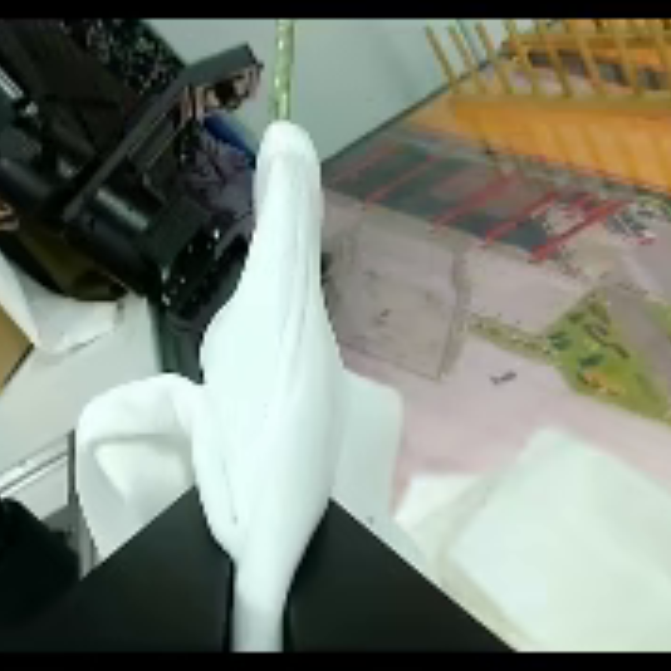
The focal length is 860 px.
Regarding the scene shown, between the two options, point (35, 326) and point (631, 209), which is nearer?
point (631, 209)

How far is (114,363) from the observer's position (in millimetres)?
987

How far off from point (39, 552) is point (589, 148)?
597 millimetres

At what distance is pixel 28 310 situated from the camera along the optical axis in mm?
1100

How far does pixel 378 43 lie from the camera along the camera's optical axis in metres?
1.17

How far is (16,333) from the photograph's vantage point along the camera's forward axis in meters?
1.12

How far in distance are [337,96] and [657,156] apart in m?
0.53

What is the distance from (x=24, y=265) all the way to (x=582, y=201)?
0.76m

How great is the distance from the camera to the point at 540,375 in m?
0.63

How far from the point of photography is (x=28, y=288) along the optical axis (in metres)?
1.16

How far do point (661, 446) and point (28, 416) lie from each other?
0.72 m

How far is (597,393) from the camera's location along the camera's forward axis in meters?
0.60

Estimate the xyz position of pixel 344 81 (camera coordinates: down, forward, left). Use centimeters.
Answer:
(-34.1, 118.5, -1.1)

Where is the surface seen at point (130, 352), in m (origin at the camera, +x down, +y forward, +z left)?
(0.019, 0.990, 0.239)

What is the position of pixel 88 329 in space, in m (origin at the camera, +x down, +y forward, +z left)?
(-0.008, 1.090, 0.318)

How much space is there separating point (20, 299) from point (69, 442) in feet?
0.94

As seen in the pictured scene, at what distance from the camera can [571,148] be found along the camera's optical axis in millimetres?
841

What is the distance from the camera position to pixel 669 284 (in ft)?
2.10

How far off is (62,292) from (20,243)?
8.7 cm

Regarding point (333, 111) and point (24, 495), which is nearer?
point (24, 495)
